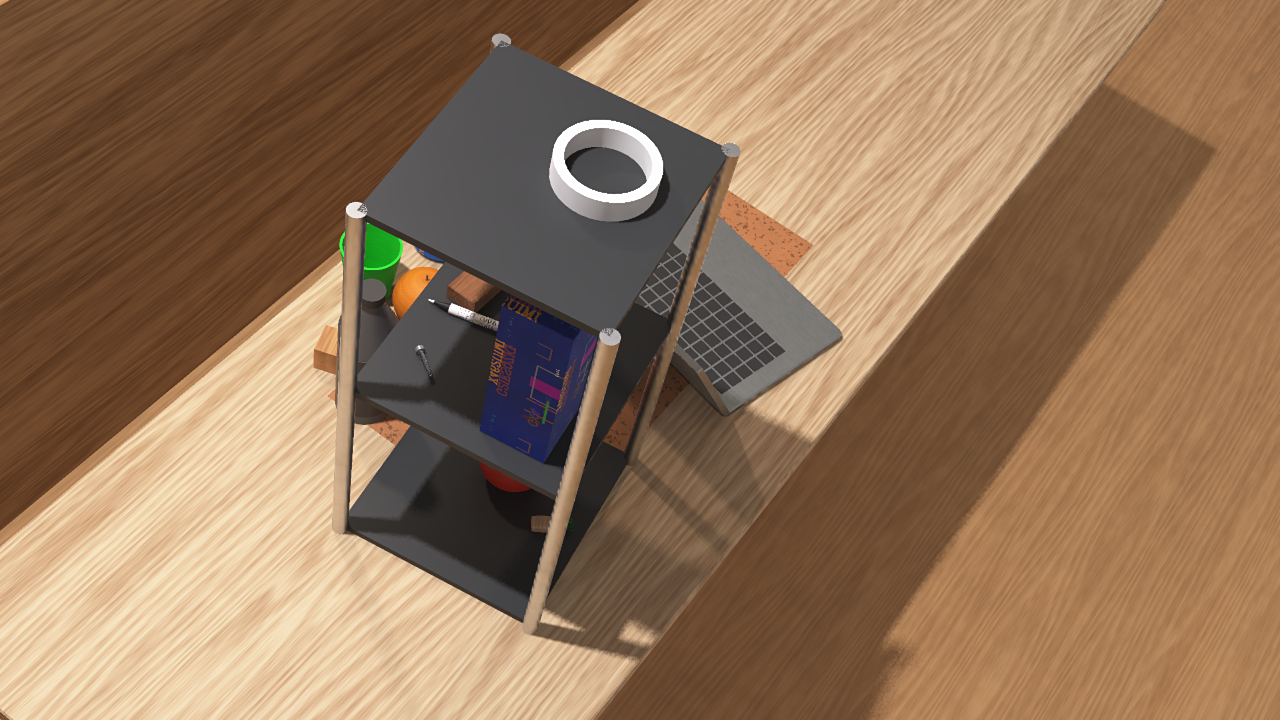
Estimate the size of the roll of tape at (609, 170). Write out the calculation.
Actual span ≈ 9.2 cm
Opposite edges: (552, 158), (659, 182)
Apparent span = √((659 - 552)² + (182 - 158)²) = 110 px
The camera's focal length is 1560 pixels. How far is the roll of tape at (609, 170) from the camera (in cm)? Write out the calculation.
Distance = focal length × actual span / apparent span = 1560 × 9.2 / 110 = 130.5 cm
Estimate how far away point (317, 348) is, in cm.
176.6
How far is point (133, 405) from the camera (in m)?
2.38
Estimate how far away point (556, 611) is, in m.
1.67
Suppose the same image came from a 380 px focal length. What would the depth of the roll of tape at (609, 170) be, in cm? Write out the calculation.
Distance = focal length × actual span / apparent span = 380 × 9.2 / 110 = 31.8 cm
